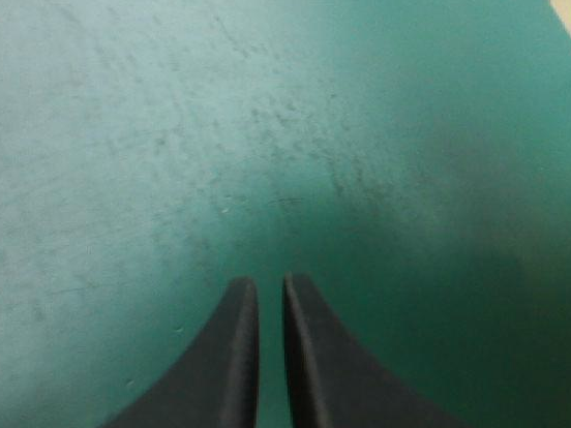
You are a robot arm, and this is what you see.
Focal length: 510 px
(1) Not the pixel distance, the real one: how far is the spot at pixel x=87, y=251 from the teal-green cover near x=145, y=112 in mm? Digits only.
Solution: 89
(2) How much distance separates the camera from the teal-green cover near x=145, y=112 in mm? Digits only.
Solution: 277
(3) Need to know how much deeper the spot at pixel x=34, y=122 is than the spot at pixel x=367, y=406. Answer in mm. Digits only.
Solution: 167
